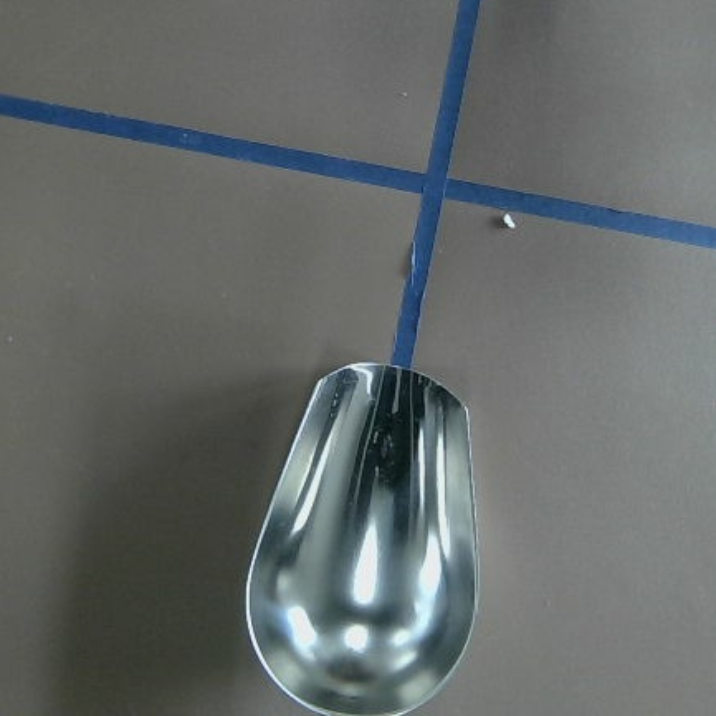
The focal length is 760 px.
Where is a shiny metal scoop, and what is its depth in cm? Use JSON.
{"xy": [361, 587], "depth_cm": 33.7}
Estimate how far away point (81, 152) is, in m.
0.367
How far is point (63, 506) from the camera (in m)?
0.360
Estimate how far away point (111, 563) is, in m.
0.359
